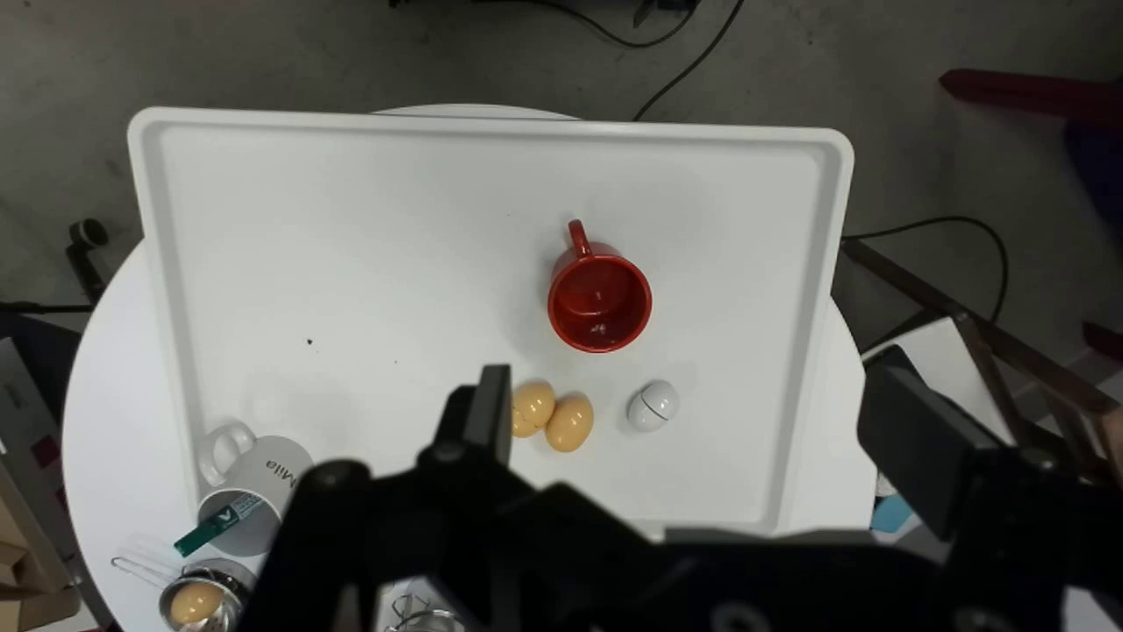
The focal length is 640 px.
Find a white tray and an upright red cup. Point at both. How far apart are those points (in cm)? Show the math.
White tray: at (351, 220), depth: about 62.0 cm
Upright red cup: at (599, 302), depth: about 63.5 cm
Difference in the image plane: about 25.2 cm
Depth difference = 63.5 - 62.0 = 1.5 cm
Total distance = sqrt(difference in the image plane^2 + depth difference^2) = sqrt(25.2^2 + 1.5^2) = 25.2 cm
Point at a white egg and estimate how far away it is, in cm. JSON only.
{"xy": [654, 406], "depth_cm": 64.6}
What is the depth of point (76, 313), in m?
1.546
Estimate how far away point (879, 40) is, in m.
1.346
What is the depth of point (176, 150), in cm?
60.3
